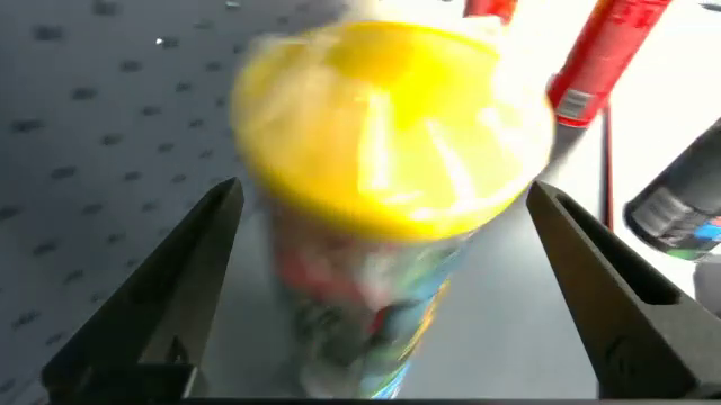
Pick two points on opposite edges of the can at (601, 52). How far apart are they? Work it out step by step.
Real size: about 5.5 cm
Opposite edges: (578, 38), (626, 68)
Size in pixels = sqrt((626 - 578)^2 + (68 - 38)^2) = 57 px
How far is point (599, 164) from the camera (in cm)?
36.8
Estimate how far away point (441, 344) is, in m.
0.246
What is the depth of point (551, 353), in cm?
24.3
